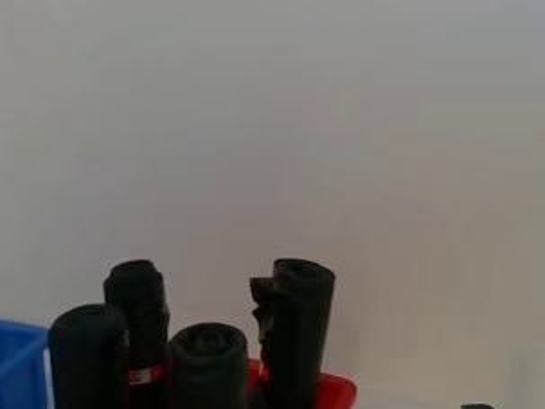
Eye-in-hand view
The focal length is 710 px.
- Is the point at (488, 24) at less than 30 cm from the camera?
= No
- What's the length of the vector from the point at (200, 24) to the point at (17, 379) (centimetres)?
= 31
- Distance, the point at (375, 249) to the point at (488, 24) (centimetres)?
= 20
